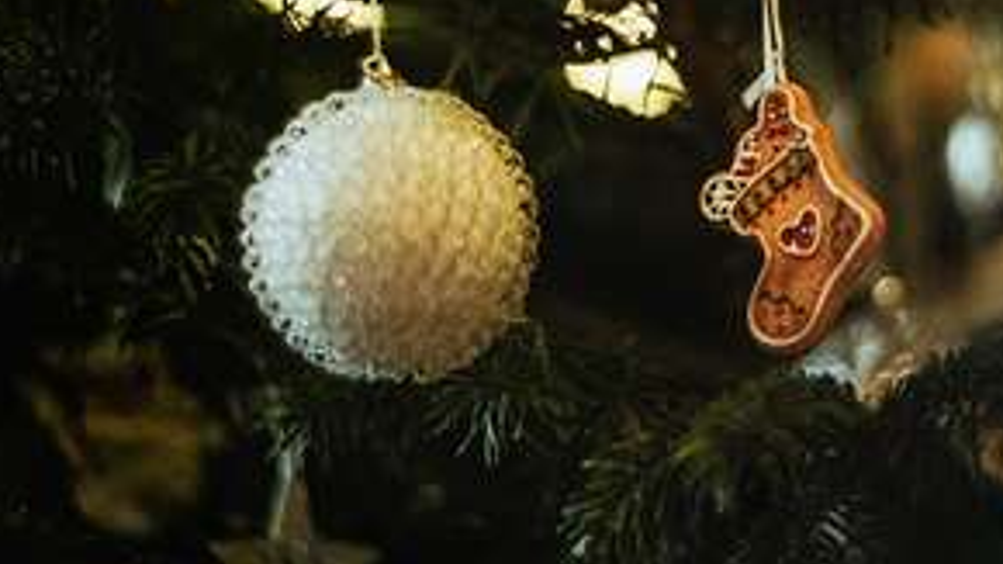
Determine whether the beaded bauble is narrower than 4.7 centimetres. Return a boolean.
false
